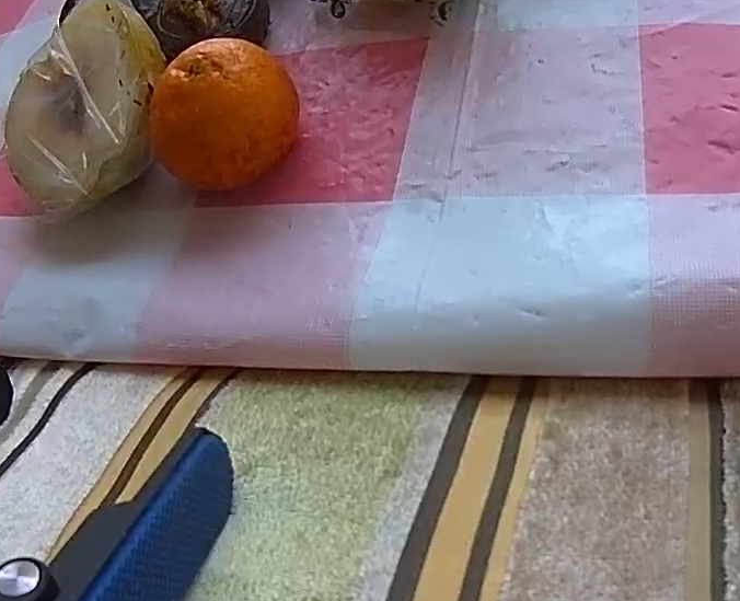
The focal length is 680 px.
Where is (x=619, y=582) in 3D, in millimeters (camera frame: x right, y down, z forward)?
(33, 41, 85)

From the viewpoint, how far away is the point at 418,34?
177 mm

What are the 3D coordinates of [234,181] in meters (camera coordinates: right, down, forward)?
(-0.033, -0.028, 0.160)

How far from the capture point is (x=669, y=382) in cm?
11.4

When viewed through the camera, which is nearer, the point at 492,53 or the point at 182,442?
the point at 182,442

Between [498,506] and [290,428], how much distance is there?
44 mm

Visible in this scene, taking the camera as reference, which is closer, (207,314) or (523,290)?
(523,290)

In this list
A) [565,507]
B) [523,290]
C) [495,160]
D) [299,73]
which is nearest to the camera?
[565,507]

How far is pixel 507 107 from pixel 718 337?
7.5 centimetres

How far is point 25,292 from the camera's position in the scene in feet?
0.58

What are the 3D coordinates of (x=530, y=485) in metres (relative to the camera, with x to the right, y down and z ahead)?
(0.025, 0.030, 0.103)

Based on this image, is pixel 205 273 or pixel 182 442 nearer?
pixel 182 442

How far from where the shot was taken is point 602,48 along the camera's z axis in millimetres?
153

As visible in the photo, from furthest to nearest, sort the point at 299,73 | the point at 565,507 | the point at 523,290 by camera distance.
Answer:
the point at 299,73, the point at 523,290, the point at 565,507

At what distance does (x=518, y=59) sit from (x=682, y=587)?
0.425ft

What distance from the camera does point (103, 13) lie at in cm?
17.0

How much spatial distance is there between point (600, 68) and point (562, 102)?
1.5 cm

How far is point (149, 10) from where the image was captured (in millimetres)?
206

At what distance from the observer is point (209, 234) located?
0.17 m

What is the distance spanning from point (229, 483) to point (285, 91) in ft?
0.30

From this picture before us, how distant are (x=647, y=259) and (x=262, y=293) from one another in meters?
0.08

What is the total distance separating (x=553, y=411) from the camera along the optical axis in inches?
4.57

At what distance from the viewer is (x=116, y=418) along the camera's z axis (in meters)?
0.14
